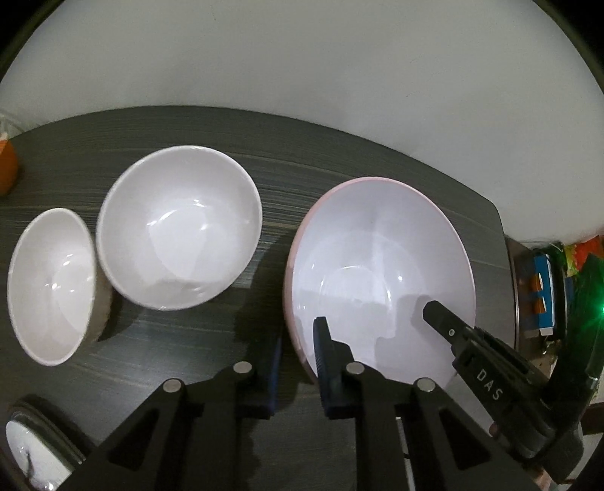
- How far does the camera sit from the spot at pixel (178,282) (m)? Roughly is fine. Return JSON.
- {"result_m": 0.15}
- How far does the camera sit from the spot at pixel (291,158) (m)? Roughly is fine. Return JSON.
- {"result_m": 0.22}
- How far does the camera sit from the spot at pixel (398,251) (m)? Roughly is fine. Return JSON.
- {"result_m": 0.18}
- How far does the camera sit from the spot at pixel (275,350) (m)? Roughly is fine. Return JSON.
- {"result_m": 0.09}
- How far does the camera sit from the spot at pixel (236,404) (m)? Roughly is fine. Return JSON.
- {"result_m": 0.06}
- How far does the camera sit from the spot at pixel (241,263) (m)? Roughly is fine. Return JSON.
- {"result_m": 0.14}
